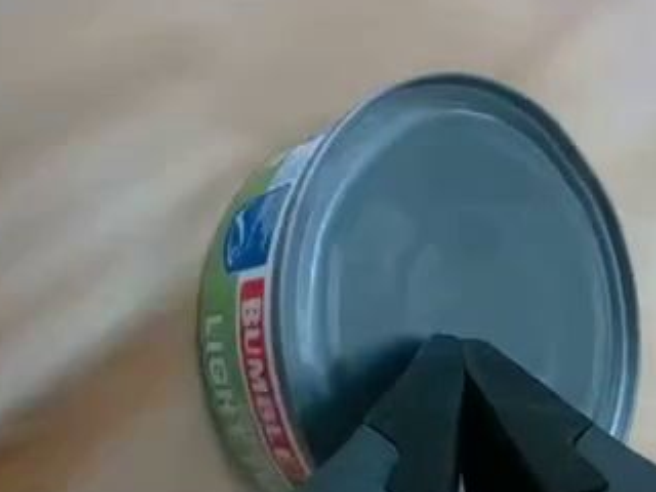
The point at <490, 425> — depth? 7.7 cm.
The point at <111, 468> — depth? 9.2 cm.
The point at <21, 486> — depth? 8.8 cm.
The point at <628, 64> — depth? 15.3 cm.
The point at <650, 44> — depth? 15.8 cm.
